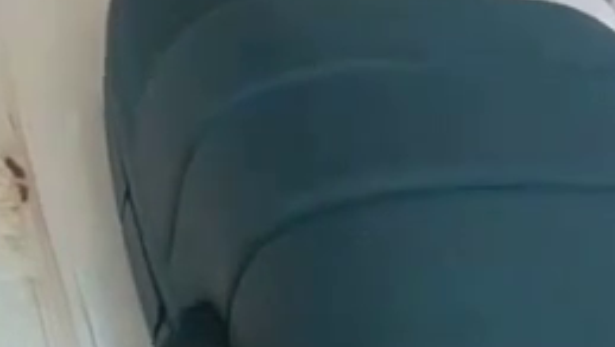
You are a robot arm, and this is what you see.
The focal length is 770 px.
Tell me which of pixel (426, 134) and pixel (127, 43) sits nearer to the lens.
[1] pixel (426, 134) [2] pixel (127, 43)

[1]

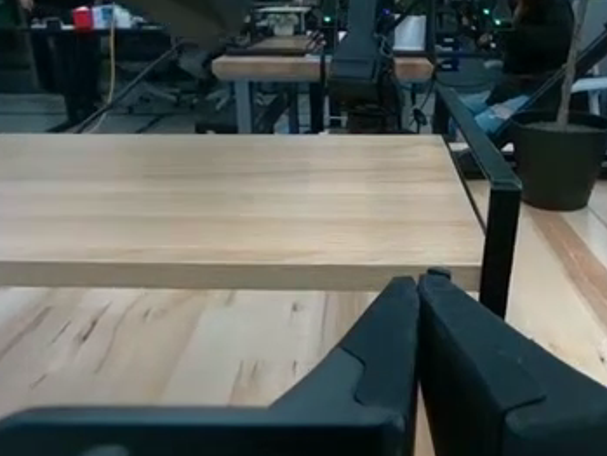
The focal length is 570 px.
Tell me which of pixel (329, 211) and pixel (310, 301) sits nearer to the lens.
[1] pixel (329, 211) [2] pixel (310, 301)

[1]

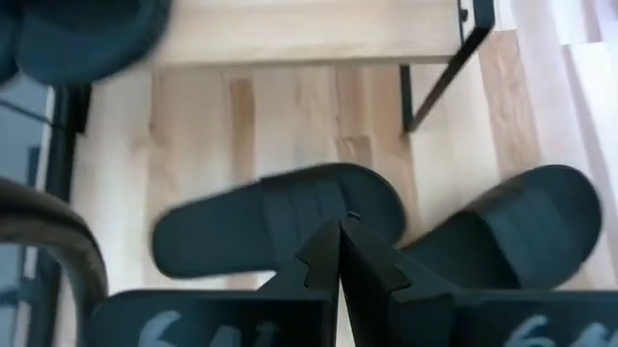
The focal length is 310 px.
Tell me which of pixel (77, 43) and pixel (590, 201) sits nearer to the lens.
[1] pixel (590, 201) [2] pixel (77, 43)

[2]

